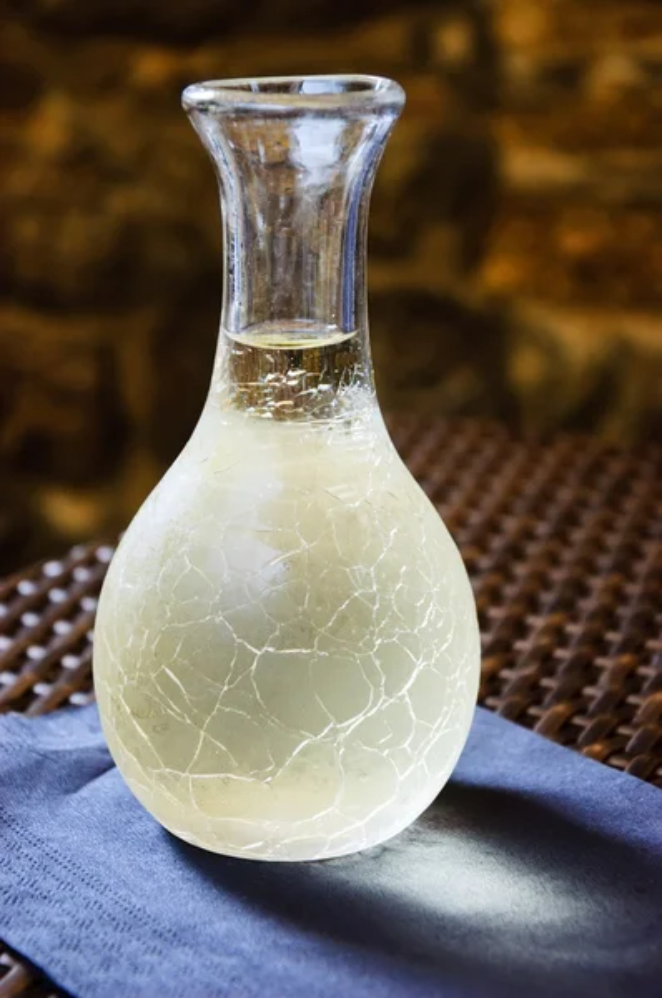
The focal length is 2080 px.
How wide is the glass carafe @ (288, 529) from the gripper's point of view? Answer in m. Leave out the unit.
0.072
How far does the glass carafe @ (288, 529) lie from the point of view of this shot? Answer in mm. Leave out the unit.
465
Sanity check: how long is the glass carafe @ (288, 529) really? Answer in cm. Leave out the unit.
17.5
